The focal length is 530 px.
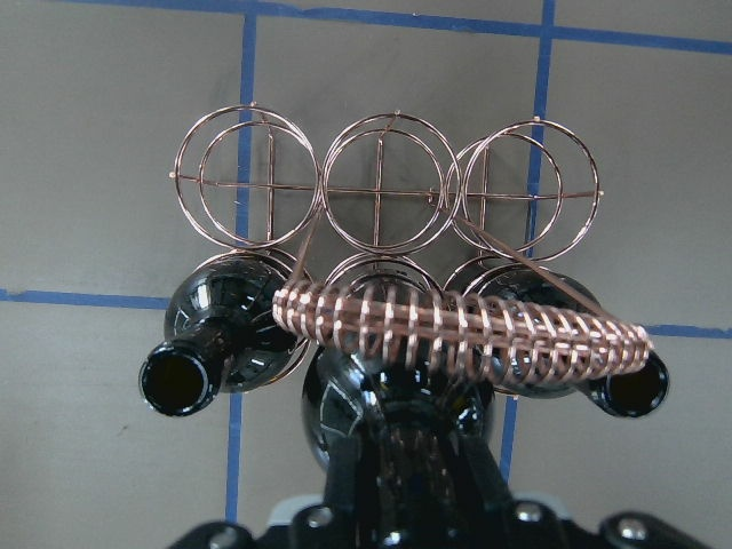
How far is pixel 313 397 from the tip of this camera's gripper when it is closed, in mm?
48

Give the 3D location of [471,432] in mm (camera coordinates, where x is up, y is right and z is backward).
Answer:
(-54, 33, -177)

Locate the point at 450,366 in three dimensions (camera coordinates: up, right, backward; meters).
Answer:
(-0.022, 0.018, -0.121)

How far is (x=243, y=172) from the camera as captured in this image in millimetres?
427

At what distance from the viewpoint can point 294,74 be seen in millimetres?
419

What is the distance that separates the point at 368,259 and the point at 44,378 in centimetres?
29.1

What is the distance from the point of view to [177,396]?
0.189 metres

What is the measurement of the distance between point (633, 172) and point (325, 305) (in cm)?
40.3

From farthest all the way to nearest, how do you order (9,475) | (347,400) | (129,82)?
(9,475)
(129,82)
(347,400)

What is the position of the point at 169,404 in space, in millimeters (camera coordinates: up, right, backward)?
(-48, -73, -189)

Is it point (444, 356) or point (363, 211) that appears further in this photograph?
point (363, 211)

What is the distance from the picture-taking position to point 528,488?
472 millimetres

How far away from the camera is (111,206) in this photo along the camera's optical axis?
426mm

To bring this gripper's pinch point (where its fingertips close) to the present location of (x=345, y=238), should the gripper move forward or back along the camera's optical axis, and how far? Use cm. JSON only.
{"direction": "forward", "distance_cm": 24.5}

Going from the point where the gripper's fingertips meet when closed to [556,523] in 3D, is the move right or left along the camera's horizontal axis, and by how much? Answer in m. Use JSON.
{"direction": "right", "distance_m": 0.027}

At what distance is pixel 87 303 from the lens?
43.5 cm

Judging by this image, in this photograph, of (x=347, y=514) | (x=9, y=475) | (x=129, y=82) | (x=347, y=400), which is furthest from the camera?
(x=9, y=475)

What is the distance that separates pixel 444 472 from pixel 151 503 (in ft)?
1.380

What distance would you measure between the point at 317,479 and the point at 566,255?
289 millimetres

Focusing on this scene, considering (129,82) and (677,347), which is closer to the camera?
(129,82)

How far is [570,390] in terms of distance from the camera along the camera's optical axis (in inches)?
11.14

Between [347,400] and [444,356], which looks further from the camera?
[347,400]

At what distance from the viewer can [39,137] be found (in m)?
0.417

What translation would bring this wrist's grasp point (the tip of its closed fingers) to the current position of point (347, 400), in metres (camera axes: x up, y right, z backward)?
(0.017, -0.019, -0.015)

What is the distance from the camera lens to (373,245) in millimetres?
437

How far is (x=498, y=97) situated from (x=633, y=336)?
33.8 cm

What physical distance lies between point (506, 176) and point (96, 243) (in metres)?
0.339
